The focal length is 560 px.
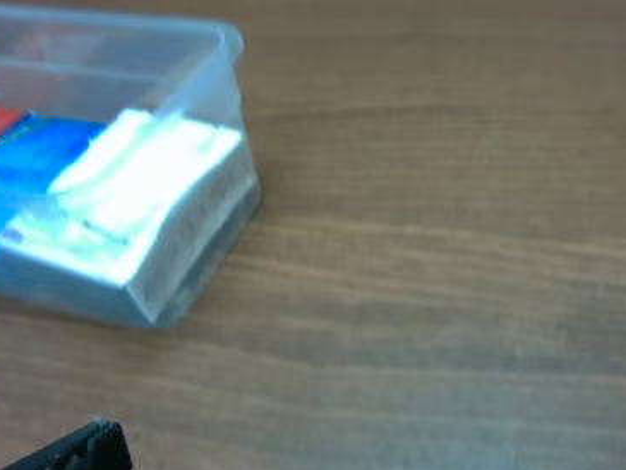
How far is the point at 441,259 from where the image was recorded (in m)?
0.277

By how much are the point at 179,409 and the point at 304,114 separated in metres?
0.220

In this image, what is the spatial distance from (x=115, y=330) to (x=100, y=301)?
0.024m

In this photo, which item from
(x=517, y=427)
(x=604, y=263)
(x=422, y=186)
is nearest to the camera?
(x=517, y=427)

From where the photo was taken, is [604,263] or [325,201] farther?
[325,201]

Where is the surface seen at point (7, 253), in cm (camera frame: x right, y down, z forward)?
(-14.0, 0.9, 27.6)

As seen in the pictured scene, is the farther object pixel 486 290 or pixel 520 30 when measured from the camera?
pixel 520 30

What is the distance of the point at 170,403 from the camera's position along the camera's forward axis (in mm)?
252

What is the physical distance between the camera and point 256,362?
0.844ft

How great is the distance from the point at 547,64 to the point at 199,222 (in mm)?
271

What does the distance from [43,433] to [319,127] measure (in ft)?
0.766

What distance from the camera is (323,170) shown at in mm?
344

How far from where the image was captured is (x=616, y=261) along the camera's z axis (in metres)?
0.256

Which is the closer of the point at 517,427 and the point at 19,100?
the point at 517,427

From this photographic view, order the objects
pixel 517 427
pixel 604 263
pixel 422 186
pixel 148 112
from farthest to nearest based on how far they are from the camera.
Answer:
pixel 148 112
pixel 422 186
pixel 604 263
pixel 517 427

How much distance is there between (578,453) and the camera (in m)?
0.198

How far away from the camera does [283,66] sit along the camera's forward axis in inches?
17.39

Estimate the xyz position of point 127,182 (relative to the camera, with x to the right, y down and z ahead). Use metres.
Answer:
(-0.090, -0.026, 0.290)

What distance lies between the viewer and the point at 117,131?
323 mm

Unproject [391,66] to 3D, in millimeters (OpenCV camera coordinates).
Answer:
(60, -127, 416)

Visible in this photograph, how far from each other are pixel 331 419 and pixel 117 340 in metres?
0.118

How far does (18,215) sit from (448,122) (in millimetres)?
247

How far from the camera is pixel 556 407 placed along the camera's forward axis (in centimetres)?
21.2
